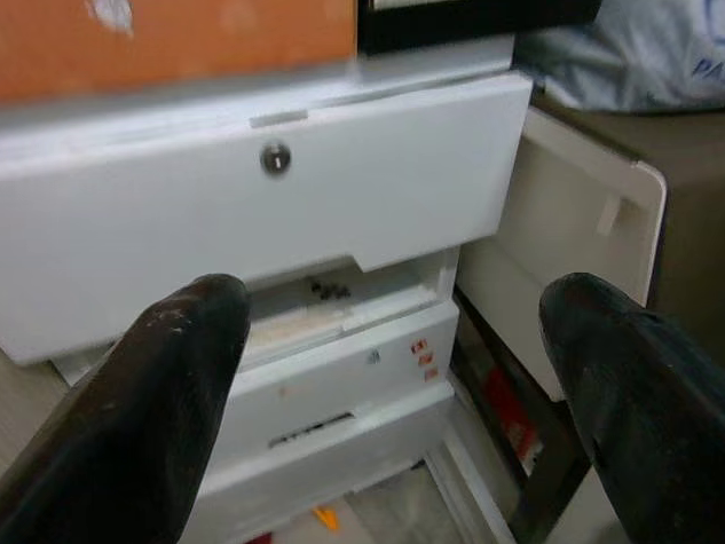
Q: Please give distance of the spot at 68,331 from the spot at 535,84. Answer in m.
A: 0.415 metres
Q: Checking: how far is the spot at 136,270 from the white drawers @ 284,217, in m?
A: 0.104 metres
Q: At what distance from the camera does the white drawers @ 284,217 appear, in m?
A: 0.324 metres
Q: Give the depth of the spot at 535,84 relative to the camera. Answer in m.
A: 0.401 metres
